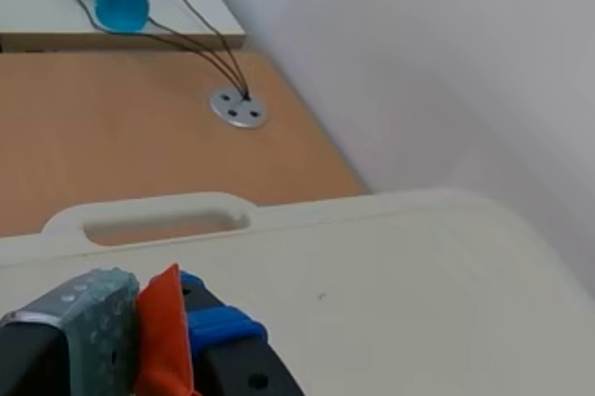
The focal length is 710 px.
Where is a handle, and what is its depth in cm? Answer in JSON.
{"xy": [221, 212], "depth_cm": 43.0}
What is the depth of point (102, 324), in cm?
11.2
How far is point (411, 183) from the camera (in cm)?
77.4
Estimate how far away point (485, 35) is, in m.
0.651
